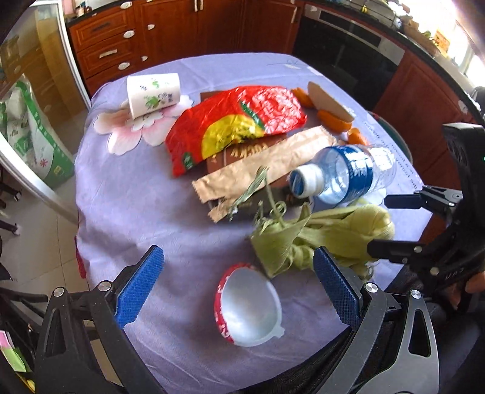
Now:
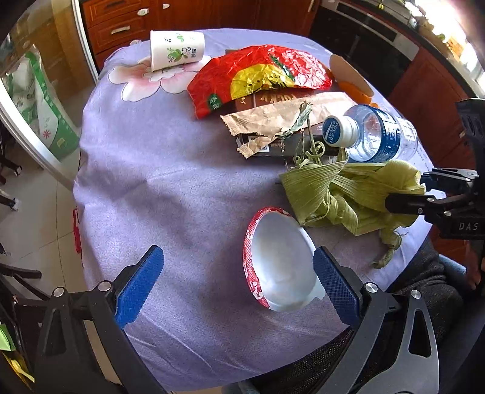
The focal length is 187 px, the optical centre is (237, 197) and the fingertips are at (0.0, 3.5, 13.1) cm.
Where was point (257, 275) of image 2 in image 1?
[225, 319]
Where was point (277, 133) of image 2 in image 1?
[243, 195]
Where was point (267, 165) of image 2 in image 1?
[236, 223]
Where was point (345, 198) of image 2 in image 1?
[311, 248]
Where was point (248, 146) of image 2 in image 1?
[217, 210]
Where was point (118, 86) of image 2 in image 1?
[103, 137]
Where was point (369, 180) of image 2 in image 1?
[337, 228]
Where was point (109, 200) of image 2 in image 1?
[108, 256]
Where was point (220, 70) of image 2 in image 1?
[192, 125]
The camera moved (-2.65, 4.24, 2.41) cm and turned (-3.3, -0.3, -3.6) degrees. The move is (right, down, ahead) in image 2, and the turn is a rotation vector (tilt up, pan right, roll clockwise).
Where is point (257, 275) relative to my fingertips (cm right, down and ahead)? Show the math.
Match in image 1: (225, 319)
Lens distortion: too large to triangulate
Estimated depth ≈ 11.4 cm
Right of the camera ≈ 1.3 cm
Down from the camera ≈ 5.1 cm
Offset = (right, down, depth) - fingertips = (1.3, 5.1, 11.4) - (0.0, 3.5, 13.1) = (1.3, 1.6, -1.7) cm
Between the fingers? maybe
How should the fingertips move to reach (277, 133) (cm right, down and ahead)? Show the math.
Match in image 1: (243, 195)
Lens distortion: too large to triangulate
Estimated depth ≈ 14.9 cm
Right of the camera ≈ 3.4 cm
Down from the camera ≈ -5.4 cm
Offset = (right, down, depth) - fingertips = (3.4, -5.4, 14.9) - (0.0, 3.5, 13.1) = (3.4, -8.9, 1.8) cm
Between the fingers? no
